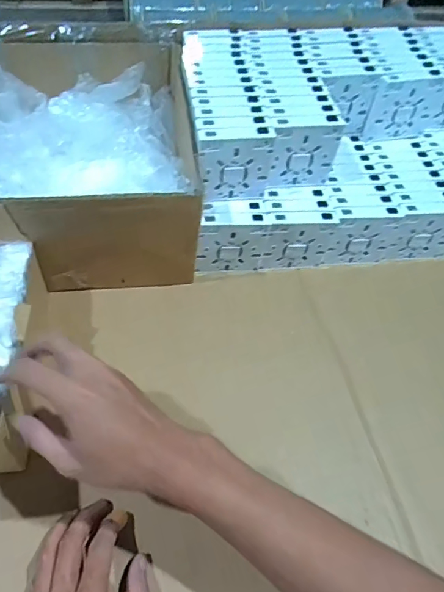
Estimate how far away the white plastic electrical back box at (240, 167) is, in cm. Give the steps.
Edges: (196, 160), (275, 160)
Real size ≈ 9.3 cm
Size in the image = 275 - 196 = 79 px
Focal length ≈ 440 px
Depth = focal length * real size / size in the image = 440 * 9.3 / 79 = 51.8 cm
